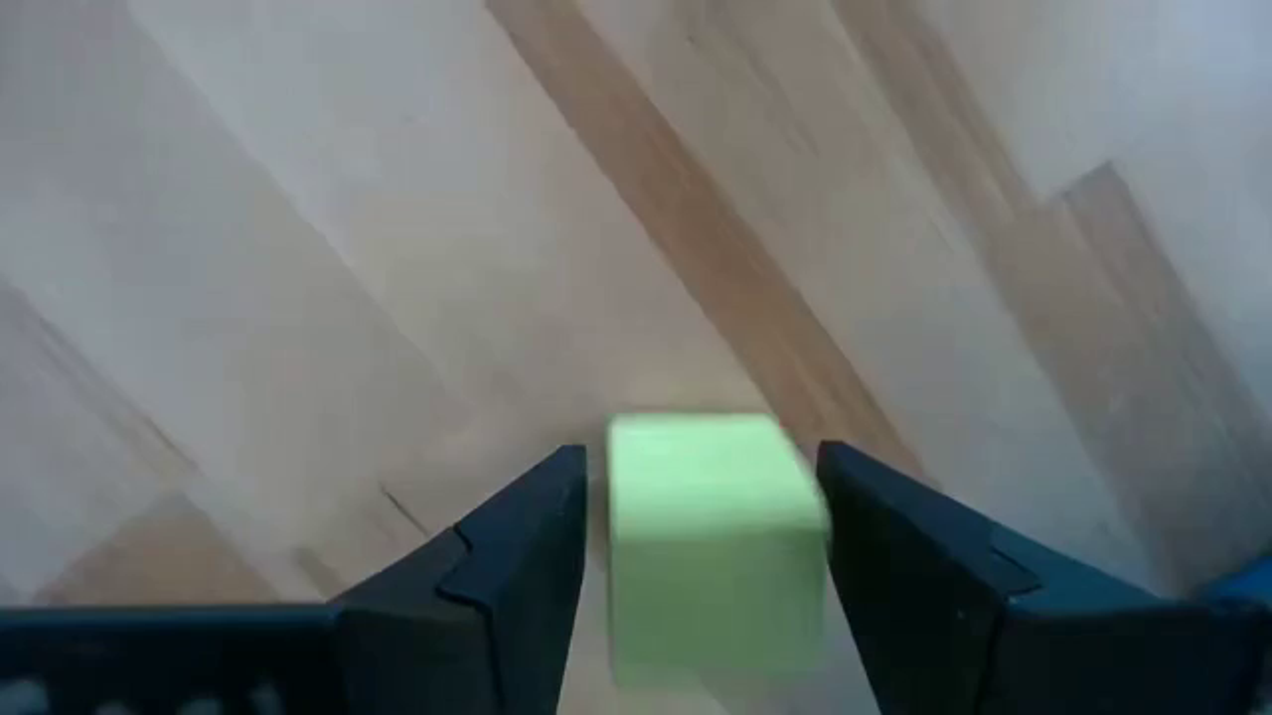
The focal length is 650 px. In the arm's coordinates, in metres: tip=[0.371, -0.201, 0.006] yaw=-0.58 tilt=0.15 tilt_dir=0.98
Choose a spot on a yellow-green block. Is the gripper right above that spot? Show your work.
Yellow-green block: pixel (712, 537)
Spot straight below the gripper: (709, 469)
Offset right in the picture ~ -0.001 m
Offset up in the picture ~ -0.003 m
Picture right, in the arm's axes = (cos(yaw), sin(yaw)) = (cos(-0.58), sin(-0.58)) = (0.836, -0.548)
Picture up, in the arm's axes = (-sin(yaw), cos(yaw)) = (0.548, 0.836)
Move = offset right * picture right + offset up * picture up = -0.001 * (0.836, -0.548) + (-0.003) * (0.548, 0.836) = (-0.002, -0.002) m
Target = tip + move = (0.371, -0.201) + (-0.002, -0.002) = (0.369, -0.203) m
Distance to move = sqrt((-0.002)**2 + (-0.002)**2) = 0.003 m
Lined up (within 0.02 m)? 0.003 < 0.02, so yes
